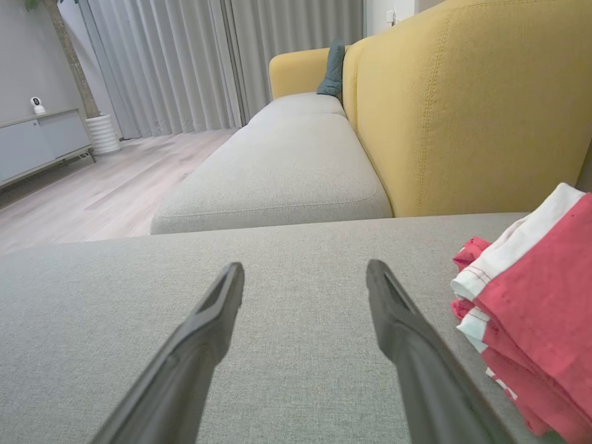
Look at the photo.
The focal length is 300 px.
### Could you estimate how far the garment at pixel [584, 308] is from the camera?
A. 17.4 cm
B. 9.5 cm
A. 17.4 cm

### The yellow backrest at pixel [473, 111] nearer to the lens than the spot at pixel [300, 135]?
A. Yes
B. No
A. Yes

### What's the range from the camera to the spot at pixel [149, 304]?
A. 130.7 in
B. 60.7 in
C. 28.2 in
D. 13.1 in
D. 13.1 in

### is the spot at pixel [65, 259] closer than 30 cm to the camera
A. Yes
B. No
B. No

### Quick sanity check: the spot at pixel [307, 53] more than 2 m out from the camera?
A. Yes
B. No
A. Yes

